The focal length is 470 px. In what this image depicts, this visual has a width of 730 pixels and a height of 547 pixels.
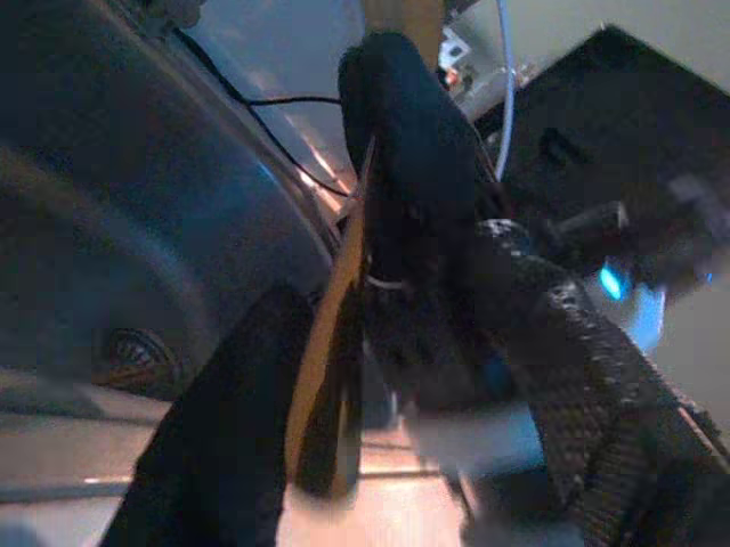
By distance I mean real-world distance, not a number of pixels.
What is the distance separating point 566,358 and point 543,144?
537mm

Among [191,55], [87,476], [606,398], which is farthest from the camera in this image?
[191,55]

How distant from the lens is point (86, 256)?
432 millimetres

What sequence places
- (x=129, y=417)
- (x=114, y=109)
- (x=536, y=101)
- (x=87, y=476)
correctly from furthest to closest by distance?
(x=536, y=101), (x=114, y=109), (x=129, y=417), (x=87, y=476)

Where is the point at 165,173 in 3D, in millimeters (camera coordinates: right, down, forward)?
(-211, -108, 470)

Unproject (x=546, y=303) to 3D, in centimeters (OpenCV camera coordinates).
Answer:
(2.9, 0.4, 7.4)

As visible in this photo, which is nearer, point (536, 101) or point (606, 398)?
point (606, 398)

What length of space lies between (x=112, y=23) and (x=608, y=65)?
20.74 inches

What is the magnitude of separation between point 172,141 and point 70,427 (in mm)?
387

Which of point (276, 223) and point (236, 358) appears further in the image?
point (276, 223)

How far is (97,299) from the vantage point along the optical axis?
0.426 metres

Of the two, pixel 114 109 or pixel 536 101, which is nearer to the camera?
pixel 114 109

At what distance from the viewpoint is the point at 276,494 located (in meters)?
0.065

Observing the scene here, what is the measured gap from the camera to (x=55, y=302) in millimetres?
385

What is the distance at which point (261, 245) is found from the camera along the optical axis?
0.533 m

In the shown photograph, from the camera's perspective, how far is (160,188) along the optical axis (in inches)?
18.74

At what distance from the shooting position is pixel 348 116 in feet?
0.406

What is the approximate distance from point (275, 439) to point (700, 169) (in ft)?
1.825

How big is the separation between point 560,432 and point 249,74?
1.897 feet

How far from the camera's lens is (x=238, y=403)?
0.066 m

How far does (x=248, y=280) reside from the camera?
0.531 metres

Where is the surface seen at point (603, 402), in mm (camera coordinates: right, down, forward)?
(31, 17, 61)

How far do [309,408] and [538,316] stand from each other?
3.9 cm
